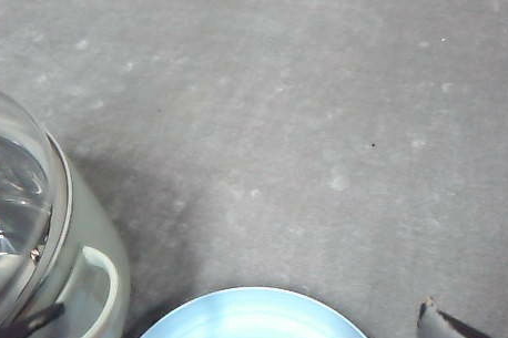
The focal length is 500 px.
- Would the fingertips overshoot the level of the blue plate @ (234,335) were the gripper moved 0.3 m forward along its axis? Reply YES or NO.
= YES.
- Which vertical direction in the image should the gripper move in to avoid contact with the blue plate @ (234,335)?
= up
